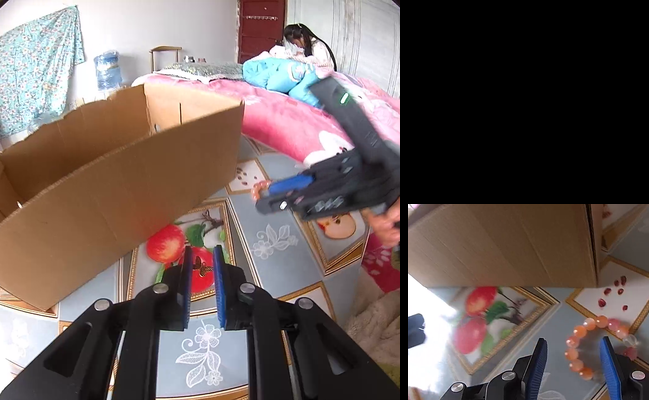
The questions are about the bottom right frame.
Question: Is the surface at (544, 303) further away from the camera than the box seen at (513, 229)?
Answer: yes

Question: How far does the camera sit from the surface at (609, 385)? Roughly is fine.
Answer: ~77mm

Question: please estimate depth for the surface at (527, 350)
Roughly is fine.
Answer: ~145mm

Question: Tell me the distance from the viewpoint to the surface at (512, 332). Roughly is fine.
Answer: ~160mm

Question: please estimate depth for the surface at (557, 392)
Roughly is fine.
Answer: ~118mm

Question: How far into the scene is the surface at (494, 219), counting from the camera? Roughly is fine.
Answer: ~101mm

